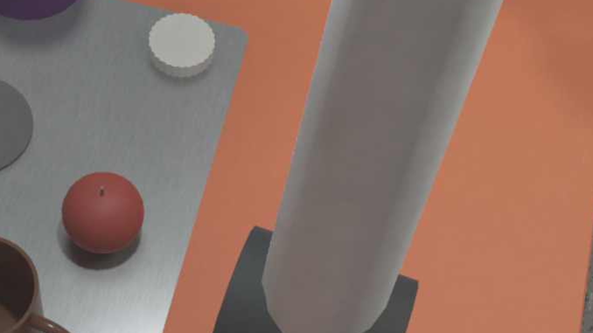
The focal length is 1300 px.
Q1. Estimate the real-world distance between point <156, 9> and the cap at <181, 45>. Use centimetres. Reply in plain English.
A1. Approximately 5.5cm.

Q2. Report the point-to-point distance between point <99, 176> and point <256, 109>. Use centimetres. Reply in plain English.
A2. Close to 17.1cm.

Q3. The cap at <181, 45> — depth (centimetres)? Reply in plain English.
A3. The cap at <181, 45> sits about 110.8cm away.

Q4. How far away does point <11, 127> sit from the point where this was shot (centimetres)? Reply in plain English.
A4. That's 106.2cm.

